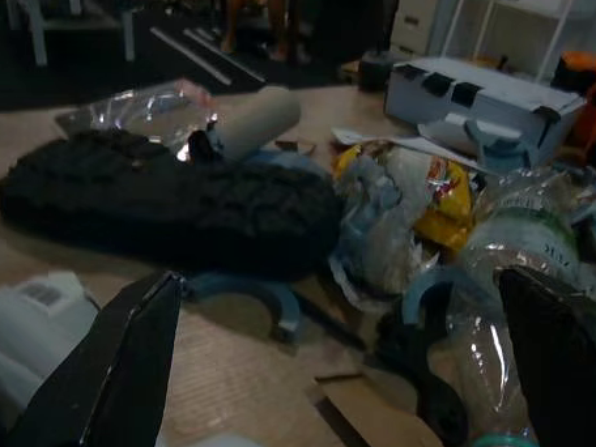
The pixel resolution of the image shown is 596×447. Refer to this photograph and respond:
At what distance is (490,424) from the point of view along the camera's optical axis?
217 mm

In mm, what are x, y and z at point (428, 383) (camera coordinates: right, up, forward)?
(59, -73, 242)

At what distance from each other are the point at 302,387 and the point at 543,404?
162mm

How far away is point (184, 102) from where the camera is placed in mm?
437

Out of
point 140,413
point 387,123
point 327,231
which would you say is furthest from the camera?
point 387,123

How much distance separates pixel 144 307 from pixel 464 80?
50.1cm

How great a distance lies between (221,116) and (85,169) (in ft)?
0.348

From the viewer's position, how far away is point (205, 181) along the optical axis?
0.314 metres

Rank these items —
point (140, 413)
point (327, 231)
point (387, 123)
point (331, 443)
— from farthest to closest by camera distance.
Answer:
1. point (387, 123)
2. point (327, 231)
3. point (331, 443)
4. point (140, 413)

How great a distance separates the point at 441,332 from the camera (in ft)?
0.915

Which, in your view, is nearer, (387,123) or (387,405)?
(387,405)

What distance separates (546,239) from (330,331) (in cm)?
12.1

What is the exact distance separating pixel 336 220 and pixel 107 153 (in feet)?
0.519

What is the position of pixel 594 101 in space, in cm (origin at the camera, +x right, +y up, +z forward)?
(29.5, 12.2, 52.3)

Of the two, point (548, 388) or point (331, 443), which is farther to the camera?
point (331, 443)

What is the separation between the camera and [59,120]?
0.400m

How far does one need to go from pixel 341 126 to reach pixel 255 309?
0.284 meters

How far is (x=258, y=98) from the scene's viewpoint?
1.348ft

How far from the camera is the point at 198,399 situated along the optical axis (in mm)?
231

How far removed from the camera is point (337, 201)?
29.6 centimetres

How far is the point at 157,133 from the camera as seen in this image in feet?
1.276

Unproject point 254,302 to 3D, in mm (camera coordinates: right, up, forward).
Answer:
(-23, -42, 286)
